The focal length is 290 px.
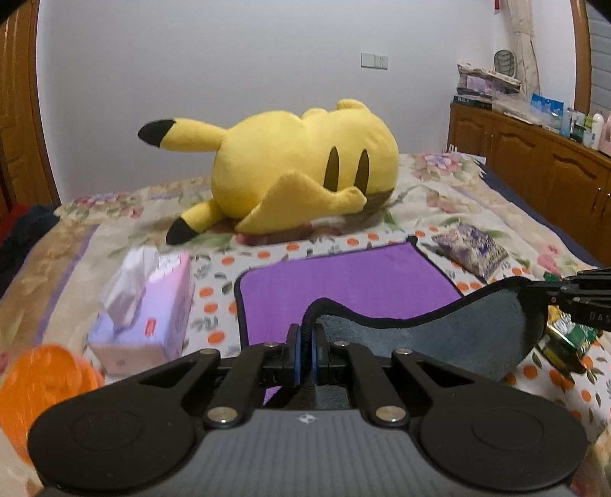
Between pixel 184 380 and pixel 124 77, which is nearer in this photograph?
pixel 184 380

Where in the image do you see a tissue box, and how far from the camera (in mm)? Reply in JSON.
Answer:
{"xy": [149, 306], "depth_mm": 266}

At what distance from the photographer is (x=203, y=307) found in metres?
0.353

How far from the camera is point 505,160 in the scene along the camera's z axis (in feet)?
4.218

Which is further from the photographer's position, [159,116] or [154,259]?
[159,116]

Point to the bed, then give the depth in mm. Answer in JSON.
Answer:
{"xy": [440, 198], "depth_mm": 707}

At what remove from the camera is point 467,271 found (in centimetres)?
41.3

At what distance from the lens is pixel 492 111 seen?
1303 millimetres

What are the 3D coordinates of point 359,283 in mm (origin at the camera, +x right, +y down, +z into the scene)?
(74, 48, 386)

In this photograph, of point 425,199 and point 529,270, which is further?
point 425,199

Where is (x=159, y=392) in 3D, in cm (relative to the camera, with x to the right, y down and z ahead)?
(-4.0, 3.8, 6.3)

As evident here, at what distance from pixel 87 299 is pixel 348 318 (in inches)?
17.53

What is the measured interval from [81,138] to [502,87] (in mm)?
2604

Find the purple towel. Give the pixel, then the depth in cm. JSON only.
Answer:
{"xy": [344, 283], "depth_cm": 38.8}

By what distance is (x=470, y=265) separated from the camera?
407 mm

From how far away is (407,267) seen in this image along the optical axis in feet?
1.371

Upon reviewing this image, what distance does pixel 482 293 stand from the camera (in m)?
0.232

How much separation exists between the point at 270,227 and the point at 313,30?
140.3 cm

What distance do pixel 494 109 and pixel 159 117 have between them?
1931mm

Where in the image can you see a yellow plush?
(302, 171)

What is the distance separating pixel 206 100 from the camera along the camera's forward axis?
4.394 ft
